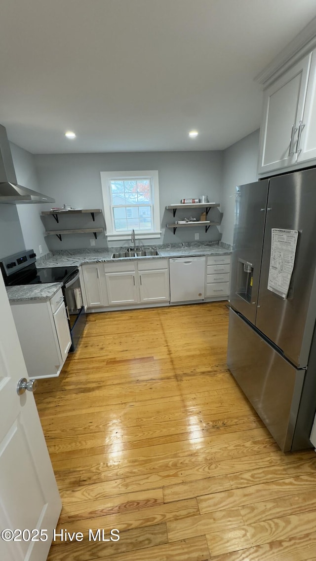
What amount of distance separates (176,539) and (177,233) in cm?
365

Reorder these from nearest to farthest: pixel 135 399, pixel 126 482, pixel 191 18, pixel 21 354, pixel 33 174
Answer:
pixel 21 354
pixel 191 18
pixel 126 482
pixel 135 399
pixel 33 174

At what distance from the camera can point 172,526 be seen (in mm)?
1159

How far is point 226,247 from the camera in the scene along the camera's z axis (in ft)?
12.7

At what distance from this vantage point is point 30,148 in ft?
10.3

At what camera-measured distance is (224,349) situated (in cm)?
255

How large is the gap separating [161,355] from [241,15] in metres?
2.62

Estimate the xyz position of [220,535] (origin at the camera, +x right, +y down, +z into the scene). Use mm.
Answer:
(317, 1285, 1124)

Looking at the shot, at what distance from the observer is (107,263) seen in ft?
11.1

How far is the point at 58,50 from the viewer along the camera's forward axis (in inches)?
51.1

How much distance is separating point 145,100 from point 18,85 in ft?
3.19

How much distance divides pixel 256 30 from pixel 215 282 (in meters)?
2.88

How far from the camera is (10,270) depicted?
7.99ft

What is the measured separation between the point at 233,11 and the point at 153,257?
257cm

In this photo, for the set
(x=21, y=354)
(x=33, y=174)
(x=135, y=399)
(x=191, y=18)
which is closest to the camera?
(x=21, y=354)

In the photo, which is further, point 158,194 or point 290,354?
point 158,194

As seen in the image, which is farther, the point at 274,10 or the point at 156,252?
the point at 156,252

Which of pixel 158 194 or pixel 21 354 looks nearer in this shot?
pixel 21 354

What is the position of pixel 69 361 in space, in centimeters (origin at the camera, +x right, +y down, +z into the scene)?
(-98, 91, 249)

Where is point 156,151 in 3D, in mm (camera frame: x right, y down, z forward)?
(-28, -2126, 3660)

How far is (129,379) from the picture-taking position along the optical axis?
2186 millimetres

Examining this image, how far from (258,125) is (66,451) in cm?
373

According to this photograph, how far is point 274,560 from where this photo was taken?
103 centimetres
